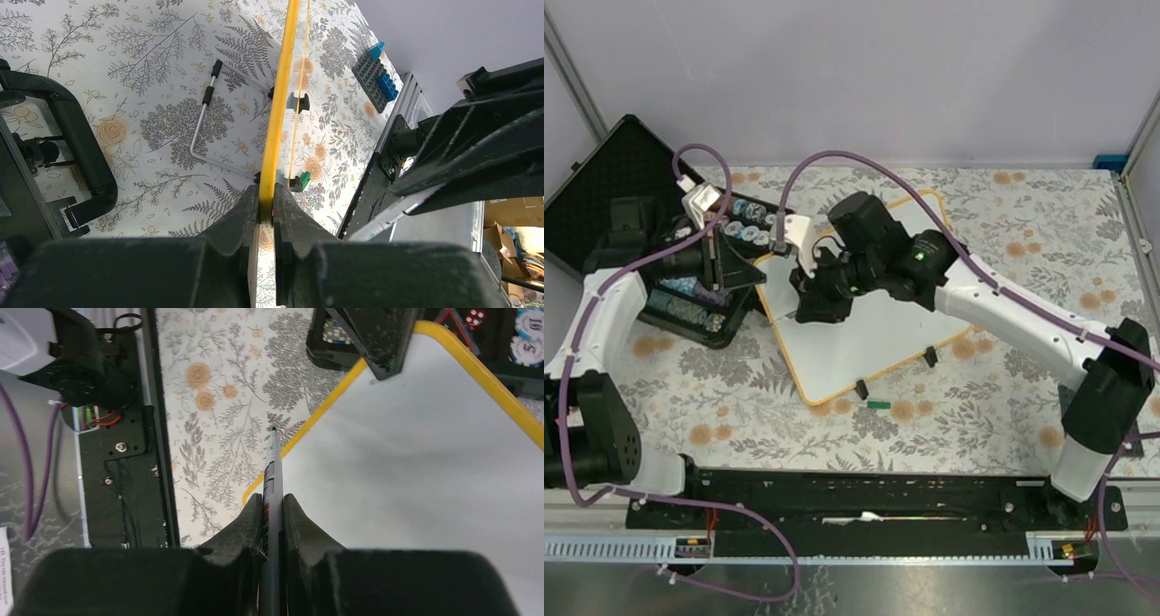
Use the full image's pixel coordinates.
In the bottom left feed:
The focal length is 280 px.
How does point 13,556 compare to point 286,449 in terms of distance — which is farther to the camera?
point 13,556

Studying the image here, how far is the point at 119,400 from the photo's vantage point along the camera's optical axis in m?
0.387

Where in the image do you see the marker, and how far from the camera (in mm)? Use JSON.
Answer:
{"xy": [272, 462], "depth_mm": 151}

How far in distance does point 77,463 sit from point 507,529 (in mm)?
507

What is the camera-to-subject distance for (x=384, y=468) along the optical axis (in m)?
0.191

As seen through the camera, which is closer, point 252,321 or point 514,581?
point 514,581

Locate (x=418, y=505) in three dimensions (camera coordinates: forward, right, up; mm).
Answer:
(185, 97, -27)

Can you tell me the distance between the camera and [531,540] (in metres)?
0.148

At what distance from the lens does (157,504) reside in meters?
0.396

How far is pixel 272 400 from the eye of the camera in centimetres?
38.8

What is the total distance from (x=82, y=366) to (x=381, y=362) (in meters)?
0.303

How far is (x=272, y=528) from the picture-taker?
11.5cm

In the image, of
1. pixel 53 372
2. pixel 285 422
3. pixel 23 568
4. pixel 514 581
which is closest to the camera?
pixel 514 581

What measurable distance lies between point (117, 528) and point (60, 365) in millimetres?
226

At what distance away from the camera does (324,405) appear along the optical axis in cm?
20.3

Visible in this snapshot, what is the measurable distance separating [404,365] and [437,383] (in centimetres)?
2.0

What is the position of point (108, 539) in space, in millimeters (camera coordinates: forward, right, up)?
(397, -240, -107)

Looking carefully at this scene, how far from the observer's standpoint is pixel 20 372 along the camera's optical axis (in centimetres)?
27.0
